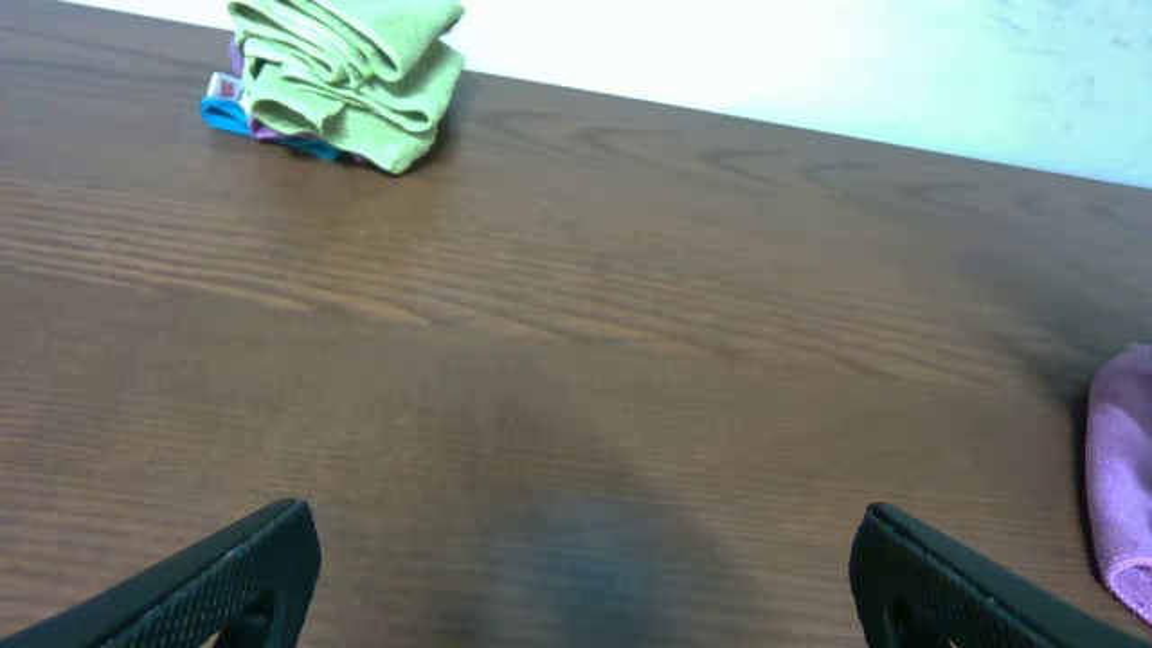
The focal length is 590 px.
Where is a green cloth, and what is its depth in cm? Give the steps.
Position in the image: (353, 69)
Edge pixels: (245, 86), (454, 86)
Size in the image = 454 − 245 = 209 px
Physical size ≈ 13.8 cm
Distance = focal length × physical size / size in the image = 590 × 13.8 / 209 = 39.0 cm
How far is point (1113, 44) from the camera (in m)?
0.580
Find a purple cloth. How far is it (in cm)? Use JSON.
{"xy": [1118, 474], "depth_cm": 31.6}
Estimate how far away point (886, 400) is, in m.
0.337
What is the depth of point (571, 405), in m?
0.294
